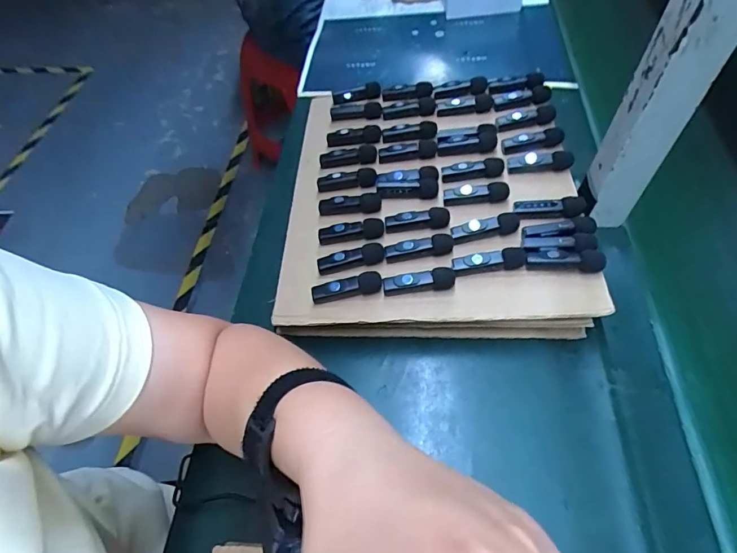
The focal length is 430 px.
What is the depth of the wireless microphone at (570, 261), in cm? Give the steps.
Opposite edges: (525, 261), (606, 261)
Real size across the line of sight ≈ 7.3 cm
Apparent size = 606 - 525 = 81 px
Depth = focal length · real size / apparent size = 430 · 7.3 / 81 = 38.8 cm
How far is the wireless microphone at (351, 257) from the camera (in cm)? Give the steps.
Opposite edges: (317, 265), (385, 251)
Real size across the line of sight ≈ 6.6 cm
Apparent size = √((385 - 317)² + (265 - 251)²) = 69 px
Depth = focal length · real size / apparent size = 430 · 6.6 / 69 = 41.1 cm
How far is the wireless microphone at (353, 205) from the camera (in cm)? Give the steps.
Opposite edges: (318, 205), (381, 203)
Real size across the line of sight ≈ 6.7 cm
Apparent size = √((381 - 318)² + (205 - 203)²) = 63 px
Depth = focal length · real size / apparent size = 430 · 6.7 / 63 = 45.7 cm
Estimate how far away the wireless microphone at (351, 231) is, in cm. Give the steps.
Opposite edges: (318, 235), (384, 227)
Real size across the line of sight ≈ 6.7 cm
Apparent size = √((384 - 318)² + (235 - 227)²) = 66 px
Depth = focal length · real size / apparent size = 430 · 6.7 / 66 = 43.7 cm
